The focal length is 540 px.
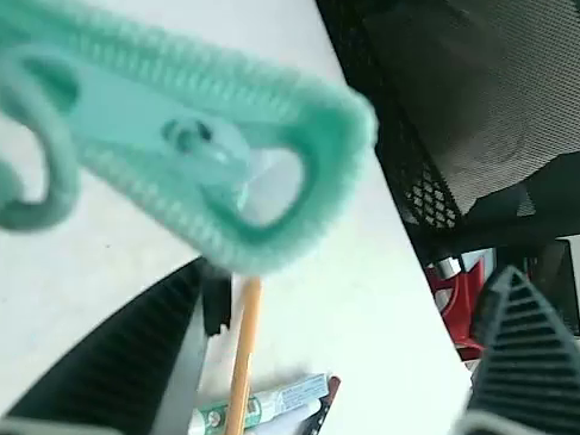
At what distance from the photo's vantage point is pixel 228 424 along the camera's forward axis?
13.63 inches

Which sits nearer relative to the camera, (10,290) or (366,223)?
(10,290)

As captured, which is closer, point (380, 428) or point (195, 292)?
point (195, 292)

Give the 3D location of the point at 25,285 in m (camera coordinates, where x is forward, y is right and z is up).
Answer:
(0.285, -0.142, -0.036)

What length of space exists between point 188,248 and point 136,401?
11.24 inches

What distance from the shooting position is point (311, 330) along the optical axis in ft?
1.432

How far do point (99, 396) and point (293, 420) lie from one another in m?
0.324

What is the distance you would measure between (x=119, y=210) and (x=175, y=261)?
5.1cm

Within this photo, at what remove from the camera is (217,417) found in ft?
1.137

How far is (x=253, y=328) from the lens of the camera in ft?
1.258

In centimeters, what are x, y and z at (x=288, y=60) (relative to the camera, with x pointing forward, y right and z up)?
(49.6, -0.1, 14.7)

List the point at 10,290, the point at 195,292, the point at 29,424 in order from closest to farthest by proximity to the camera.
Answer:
the point at 29,424, the point at 195,292, the point at 10,290

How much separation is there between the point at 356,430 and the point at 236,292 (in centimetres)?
16.2

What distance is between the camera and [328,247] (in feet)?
1.559

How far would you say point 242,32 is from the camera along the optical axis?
460 mm

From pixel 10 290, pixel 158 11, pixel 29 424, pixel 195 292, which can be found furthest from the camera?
pixel 158 11

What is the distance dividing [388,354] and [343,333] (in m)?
0.064

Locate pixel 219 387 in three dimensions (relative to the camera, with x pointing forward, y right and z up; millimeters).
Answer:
(360, -47, -113)

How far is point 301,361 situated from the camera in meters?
0.420

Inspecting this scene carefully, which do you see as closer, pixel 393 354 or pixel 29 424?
pixel 29 424

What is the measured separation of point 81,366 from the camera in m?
0.089

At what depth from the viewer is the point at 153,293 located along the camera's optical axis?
0.363ft
